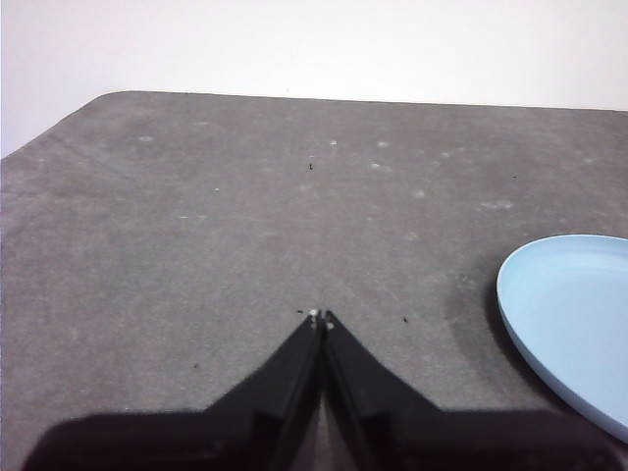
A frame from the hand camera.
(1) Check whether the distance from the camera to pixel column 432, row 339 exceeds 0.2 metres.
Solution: yes
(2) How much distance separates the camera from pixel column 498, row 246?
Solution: 0.389 metres
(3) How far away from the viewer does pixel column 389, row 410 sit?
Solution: 0.077 metres
